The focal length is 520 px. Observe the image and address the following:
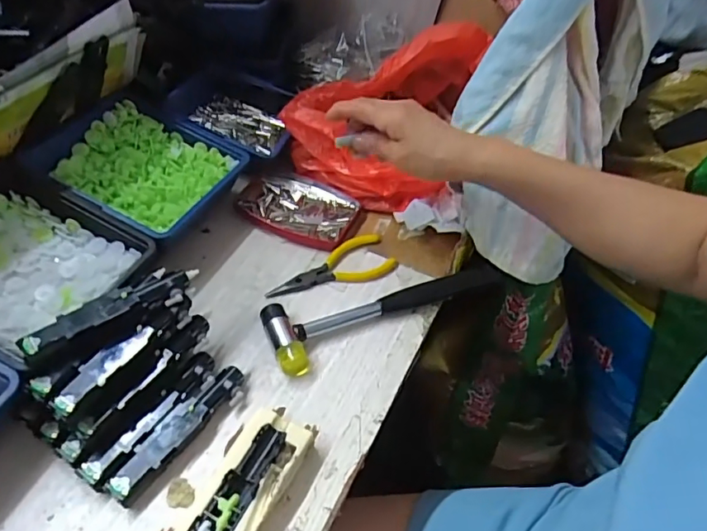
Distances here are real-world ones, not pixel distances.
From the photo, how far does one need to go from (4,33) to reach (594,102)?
0.53m

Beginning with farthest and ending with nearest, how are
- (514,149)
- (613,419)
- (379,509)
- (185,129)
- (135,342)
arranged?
(613,419) > (185,129) > (379,509) > (514,149) > (135,342)

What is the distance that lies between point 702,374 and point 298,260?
13.39 inches

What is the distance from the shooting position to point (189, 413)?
1.242ft

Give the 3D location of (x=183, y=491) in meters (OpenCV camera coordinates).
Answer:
(-0.119, 0.158, 0.361)

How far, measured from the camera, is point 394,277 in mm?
513

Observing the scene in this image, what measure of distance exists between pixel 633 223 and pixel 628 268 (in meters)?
0.04

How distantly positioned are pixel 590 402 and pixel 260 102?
66.0 cm

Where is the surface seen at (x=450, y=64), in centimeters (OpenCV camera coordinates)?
(11.2, -23.4, 61.6)

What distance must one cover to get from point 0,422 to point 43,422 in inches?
1.28

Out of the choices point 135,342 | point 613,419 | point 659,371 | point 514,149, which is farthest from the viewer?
point 613,419

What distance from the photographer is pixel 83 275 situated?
1.409ft

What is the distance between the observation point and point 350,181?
547 millimetres

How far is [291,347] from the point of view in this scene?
0.42 metres

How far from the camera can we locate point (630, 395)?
2.484 feet

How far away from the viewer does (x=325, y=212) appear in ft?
1.84

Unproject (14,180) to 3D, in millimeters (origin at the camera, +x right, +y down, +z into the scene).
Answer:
(-303, -76, 453)

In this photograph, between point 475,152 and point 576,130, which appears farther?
point 576,130

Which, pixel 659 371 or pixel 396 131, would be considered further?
pixel 659 371

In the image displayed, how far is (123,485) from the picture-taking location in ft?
1.12

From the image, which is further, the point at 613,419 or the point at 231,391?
the point at 613,419

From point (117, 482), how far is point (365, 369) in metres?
0.20

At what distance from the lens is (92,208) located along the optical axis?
445mm
